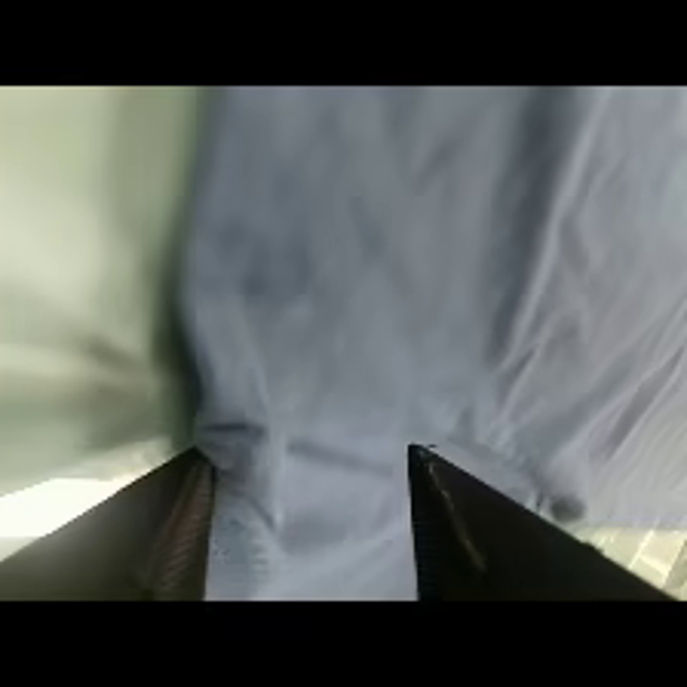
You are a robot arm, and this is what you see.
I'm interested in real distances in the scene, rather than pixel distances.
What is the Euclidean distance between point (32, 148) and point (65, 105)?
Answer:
0.009 m
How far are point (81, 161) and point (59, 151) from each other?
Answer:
0.004 m
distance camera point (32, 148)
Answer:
0.122 m
